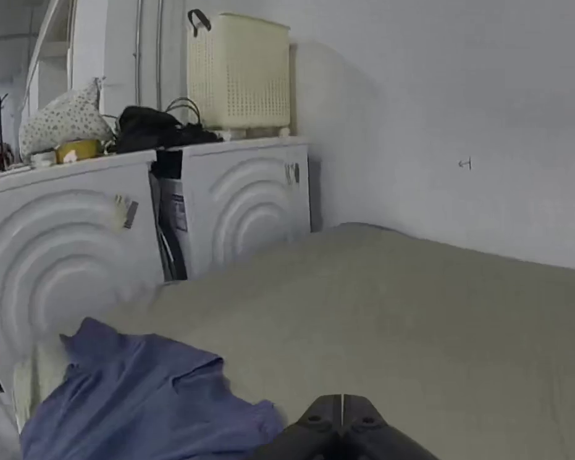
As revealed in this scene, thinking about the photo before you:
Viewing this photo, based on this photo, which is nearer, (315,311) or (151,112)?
(315,311)

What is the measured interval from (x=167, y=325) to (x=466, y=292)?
0.64 m

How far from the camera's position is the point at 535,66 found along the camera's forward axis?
796mm

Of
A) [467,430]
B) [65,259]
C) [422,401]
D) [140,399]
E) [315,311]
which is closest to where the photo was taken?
[467,430]

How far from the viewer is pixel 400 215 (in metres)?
1.25

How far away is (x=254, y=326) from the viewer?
642mm

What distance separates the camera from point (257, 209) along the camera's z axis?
119.5 centimetres

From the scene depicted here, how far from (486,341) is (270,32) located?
132.8 centimetres

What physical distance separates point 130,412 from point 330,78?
4.368 feet

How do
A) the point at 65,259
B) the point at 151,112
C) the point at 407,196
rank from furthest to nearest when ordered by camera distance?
1. the point at 407,196
2. the point at 151,112
3. the point at 65,259

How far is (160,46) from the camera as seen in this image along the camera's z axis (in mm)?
1672

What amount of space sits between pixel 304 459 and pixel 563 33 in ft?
3.92

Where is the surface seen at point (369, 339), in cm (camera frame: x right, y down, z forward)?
(13.5, 18.5, 56.2)

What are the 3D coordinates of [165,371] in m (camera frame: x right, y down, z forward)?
(-0.202, 0.221, 0.518)

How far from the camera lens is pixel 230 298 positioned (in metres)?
0.77

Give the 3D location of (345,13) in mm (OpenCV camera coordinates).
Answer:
(201, -874, 1234)

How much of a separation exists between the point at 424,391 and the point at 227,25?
127.7 centimetres

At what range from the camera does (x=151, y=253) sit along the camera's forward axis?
94.7 centimetres

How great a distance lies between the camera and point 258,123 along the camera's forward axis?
133.6 cm

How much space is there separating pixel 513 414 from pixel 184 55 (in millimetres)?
2068

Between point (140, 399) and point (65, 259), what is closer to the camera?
point (140, 399)

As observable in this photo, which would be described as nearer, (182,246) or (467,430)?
(467,430)

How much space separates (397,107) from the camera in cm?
117.0
